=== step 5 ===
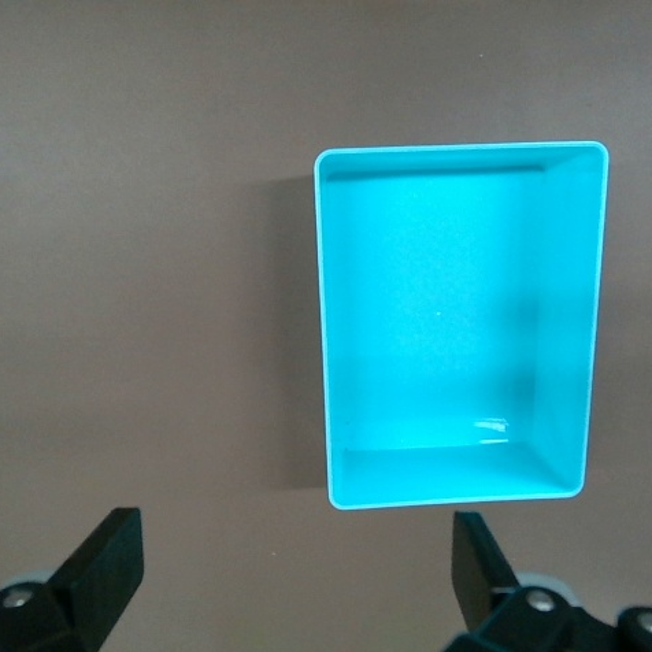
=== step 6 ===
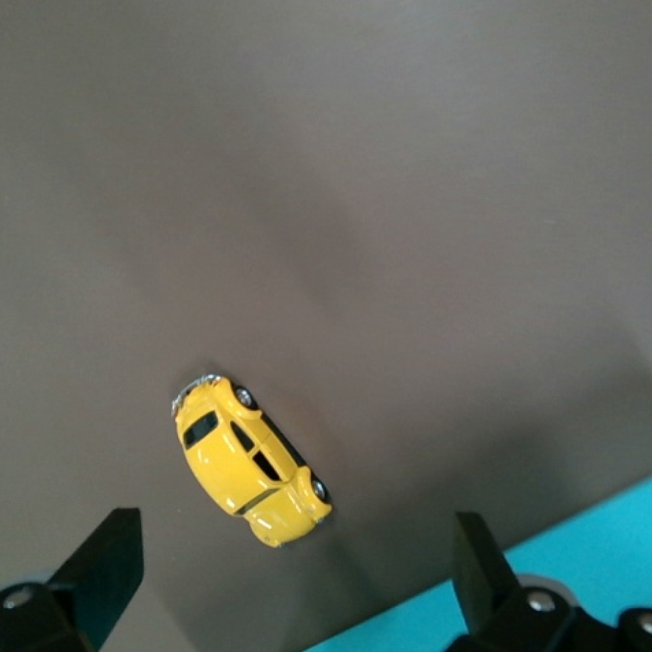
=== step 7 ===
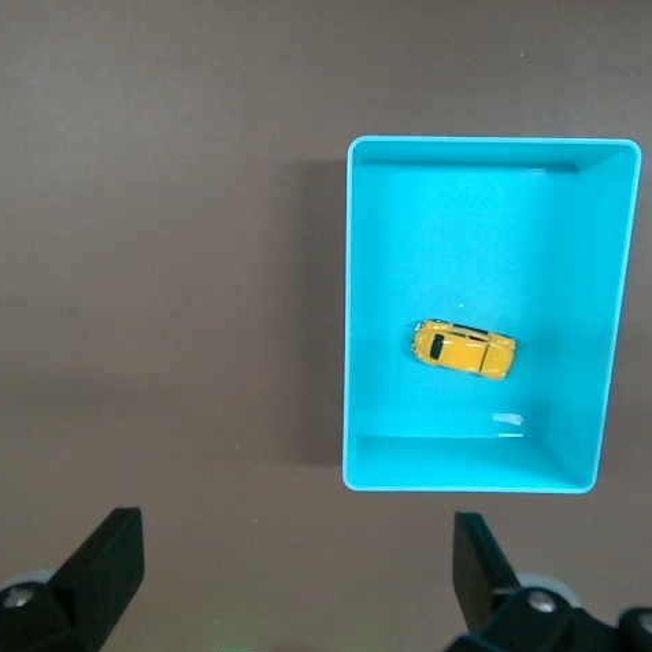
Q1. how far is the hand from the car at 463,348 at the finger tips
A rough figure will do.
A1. 395 mm

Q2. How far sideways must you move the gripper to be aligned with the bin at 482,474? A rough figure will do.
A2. right by 154 mm

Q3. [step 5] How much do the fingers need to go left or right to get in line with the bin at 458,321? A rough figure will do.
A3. right by 139 mm

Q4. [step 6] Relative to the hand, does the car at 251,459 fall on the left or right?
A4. left

